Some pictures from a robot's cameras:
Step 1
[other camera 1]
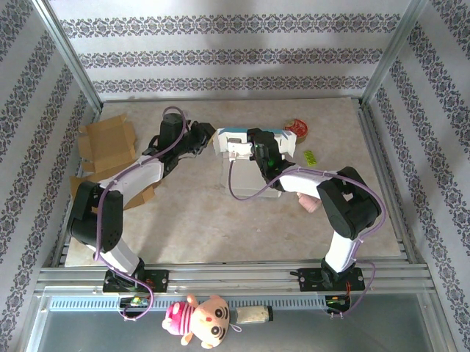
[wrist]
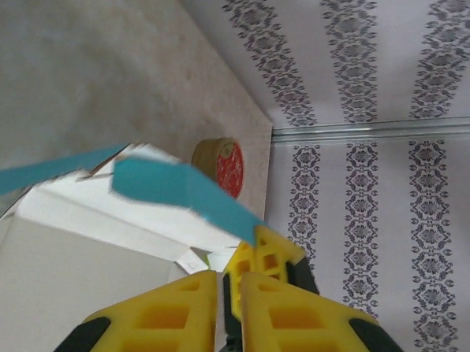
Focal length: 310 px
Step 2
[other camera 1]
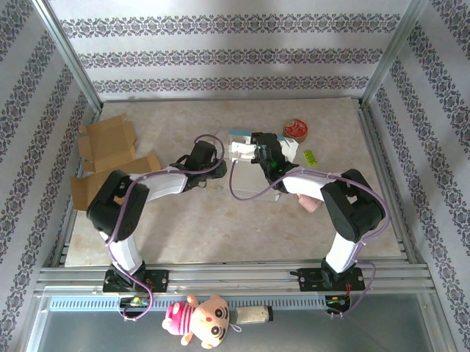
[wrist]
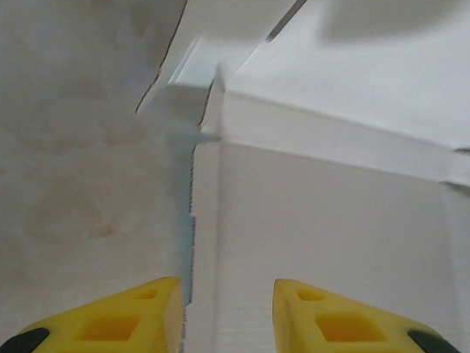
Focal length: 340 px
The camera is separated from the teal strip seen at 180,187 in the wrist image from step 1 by 15cm.
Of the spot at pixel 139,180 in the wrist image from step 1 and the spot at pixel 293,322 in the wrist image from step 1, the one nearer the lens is the spot at pixel 293,322 in the wrist image from step 1.
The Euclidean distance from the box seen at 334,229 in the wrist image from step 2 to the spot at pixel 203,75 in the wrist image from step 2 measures 12cm.
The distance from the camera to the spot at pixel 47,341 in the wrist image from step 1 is 24cm.
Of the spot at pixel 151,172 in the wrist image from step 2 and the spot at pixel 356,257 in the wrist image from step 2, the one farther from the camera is the spot at pixel 356,257 in the wrist image from step 2.
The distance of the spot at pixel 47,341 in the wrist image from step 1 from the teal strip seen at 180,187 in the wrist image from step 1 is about 20cm.
